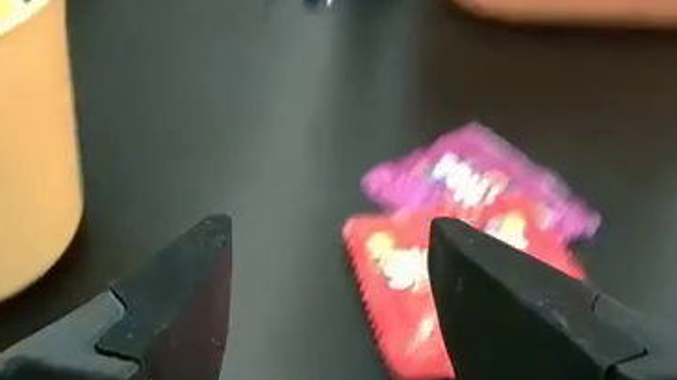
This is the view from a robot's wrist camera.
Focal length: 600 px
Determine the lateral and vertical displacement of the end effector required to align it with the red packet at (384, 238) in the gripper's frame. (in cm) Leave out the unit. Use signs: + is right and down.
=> (3.5, 6.8)
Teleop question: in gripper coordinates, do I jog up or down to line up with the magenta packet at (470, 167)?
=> down
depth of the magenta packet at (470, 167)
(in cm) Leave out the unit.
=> 29.3
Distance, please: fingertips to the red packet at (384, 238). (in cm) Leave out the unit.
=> 14.9
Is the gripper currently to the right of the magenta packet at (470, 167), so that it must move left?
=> nope
